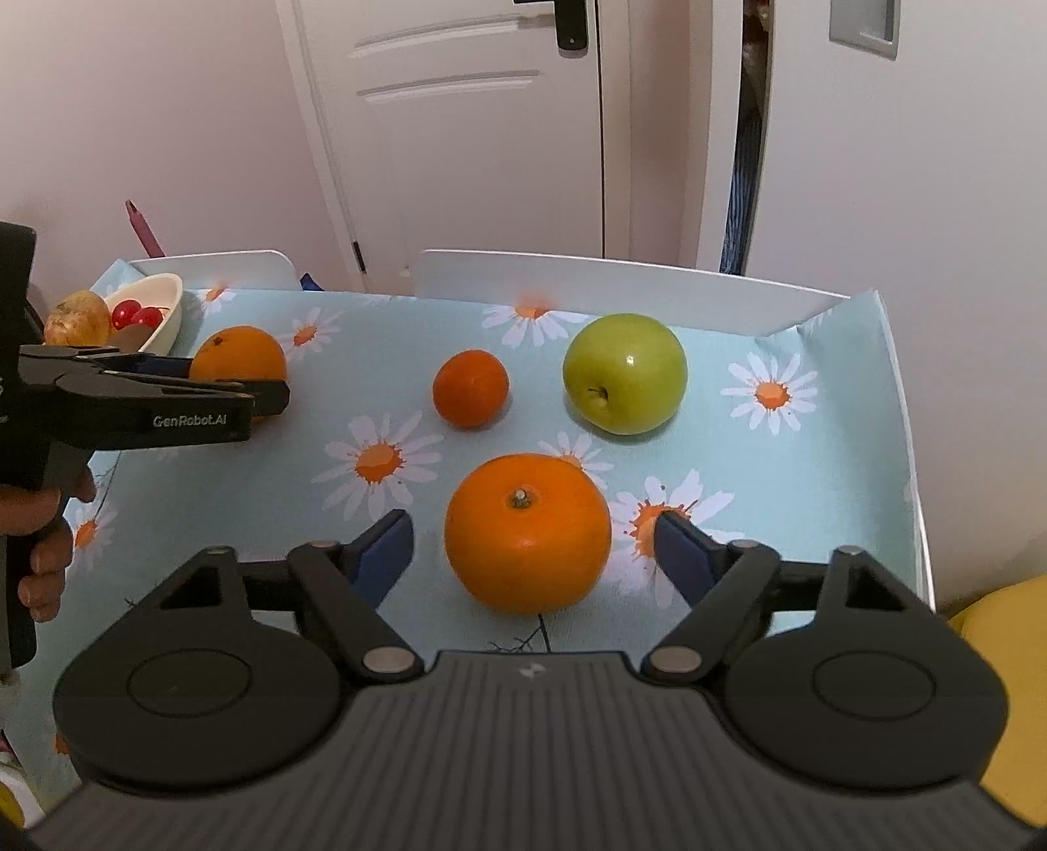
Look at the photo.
Side to side, the width of the green apple is about 5.5 centimetres.
Side to side, the width of the tangerine near (529, 524) is about 5.6 centimetres.
The estimated distance from the green apple near (623, 364) to the tangerine near (529, 524) is 8.1 centimetres.
